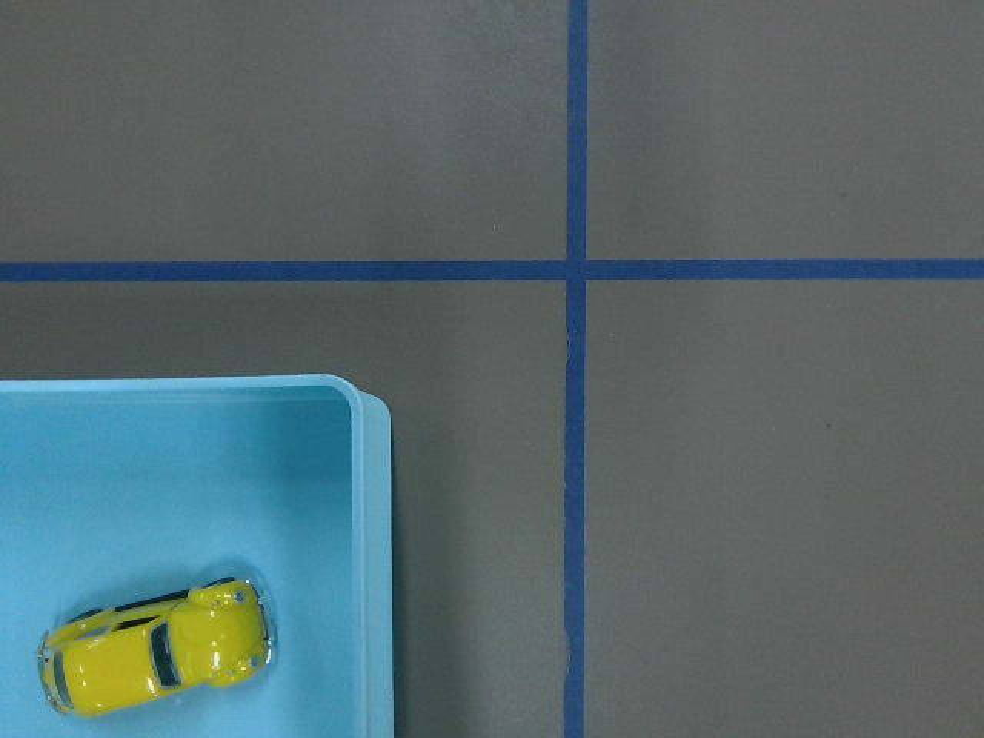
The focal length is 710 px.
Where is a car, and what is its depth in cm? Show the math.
Location: (142, 652)
Endpoints: (40, 677), (267, 622)
Apparent size = √((267 − 40)² + (677 − 622)²) = 234 px
Real size ≈ 11.2 cm
Distance = focal length × real size / apparent size = 710 × 11.2 / 234 = 34.0 cm
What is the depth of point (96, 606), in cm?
37.1
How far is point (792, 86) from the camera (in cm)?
36.8
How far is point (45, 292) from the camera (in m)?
0.378
